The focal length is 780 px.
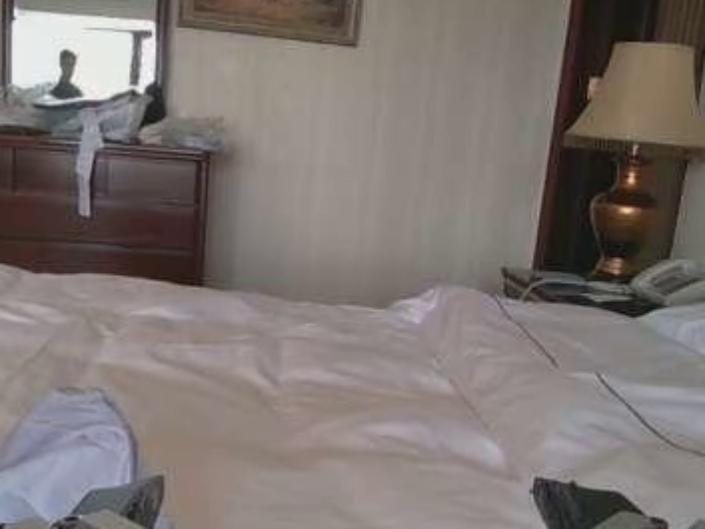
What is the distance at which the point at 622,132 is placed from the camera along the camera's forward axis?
236.7 cm

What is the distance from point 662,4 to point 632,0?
2.603ft

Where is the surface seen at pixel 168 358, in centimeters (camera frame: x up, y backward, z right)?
(-14.6, -119.8, -28.6)

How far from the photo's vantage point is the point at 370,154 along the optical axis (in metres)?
3.728

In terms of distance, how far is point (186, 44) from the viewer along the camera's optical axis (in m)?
3.534

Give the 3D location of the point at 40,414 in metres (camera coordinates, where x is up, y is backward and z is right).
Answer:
(-0.111, -0.563, -0.231)

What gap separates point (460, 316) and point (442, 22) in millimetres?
2478

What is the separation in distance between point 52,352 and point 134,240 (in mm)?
2060

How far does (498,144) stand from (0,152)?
2211 millimetres

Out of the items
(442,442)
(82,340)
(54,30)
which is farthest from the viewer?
(54,30)

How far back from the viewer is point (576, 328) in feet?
4.889

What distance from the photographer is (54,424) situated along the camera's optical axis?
561 mm

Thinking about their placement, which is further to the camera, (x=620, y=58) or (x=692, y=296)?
(x=620, y=58)

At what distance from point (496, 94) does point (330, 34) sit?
0.823 meters

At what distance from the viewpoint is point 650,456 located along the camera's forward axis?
0.830m

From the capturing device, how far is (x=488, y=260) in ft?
12.755

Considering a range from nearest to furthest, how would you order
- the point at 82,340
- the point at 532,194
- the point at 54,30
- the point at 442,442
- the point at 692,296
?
the point at 442,442 → the point at 82,340 → the point at 692,296 → the point at 54,30 → the point at 532,194

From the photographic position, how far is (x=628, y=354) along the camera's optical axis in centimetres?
132.5

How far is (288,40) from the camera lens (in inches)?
141.33

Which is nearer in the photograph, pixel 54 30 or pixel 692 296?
pixel 692 296

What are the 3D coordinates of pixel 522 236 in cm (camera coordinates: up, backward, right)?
(13.3, -388.8, 82.5)

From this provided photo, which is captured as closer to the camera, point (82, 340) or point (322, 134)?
point (82, 340)

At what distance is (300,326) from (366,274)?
2308 millimetres
